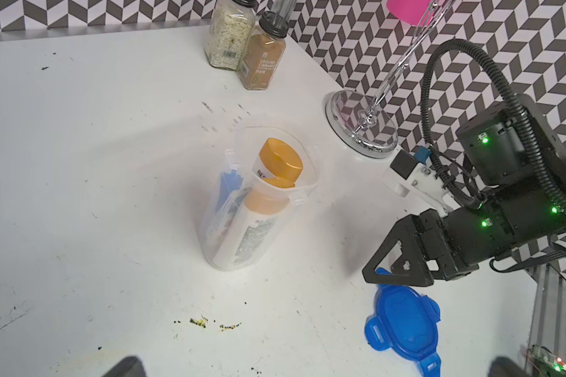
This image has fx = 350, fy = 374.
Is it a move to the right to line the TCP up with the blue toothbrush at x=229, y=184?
No.
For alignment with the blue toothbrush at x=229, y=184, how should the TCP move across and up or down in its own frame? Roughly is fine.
The gripper should go 2 inches left and 2 inches down.
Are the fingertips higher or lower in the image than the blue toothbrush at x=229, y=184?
The fingertips are lower in the image.
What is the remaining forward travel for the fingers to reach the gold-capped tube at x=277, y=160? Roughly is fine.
Roughly 8 inches.
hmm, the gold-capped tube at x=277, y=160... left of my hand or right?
Left.
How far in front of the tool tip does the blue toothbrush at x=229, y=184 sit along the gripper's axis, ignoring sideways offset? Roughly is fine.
Roughly 8 inches.
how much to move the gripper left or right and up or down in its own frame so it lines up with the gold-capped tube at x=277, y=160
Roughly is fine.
1 inch left, 2 inches down.
